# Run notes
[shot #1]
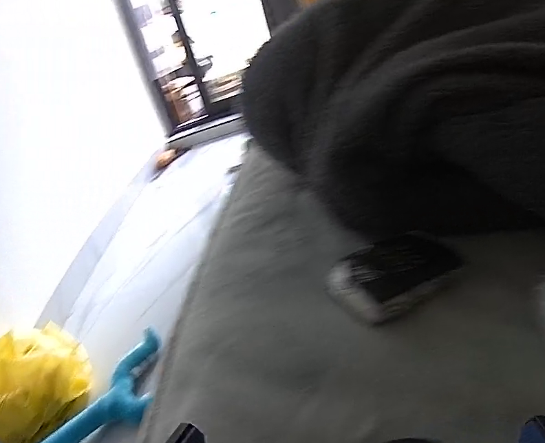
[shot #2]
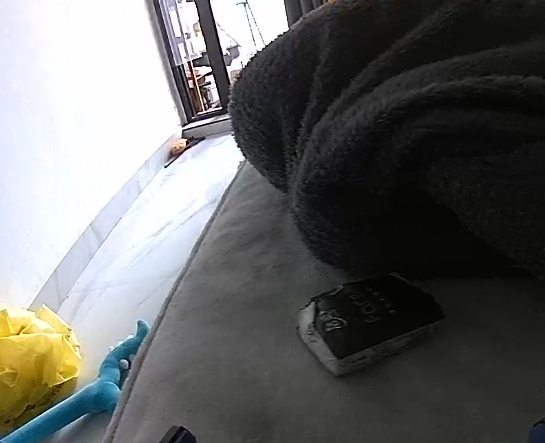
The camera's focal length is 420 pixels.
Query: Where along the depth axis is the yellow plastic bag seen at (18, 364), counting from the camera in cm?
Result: Roughly 84.2 cm.
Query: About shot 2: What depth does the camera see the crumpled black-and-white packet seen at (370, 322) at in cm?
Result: Around 22.1 cm.
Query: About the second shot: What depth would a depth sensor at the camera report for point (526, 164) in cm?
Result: 17.4 cm, roughly.
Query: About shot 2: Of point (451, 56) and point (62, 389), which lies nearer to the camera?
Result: Point (451, 56) is nearer the lens.
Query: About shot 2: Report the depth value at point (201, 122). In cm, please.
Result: Depth: 227.9 cm.
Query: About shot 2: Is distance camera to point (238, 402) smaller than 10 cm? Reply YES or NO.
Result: NO
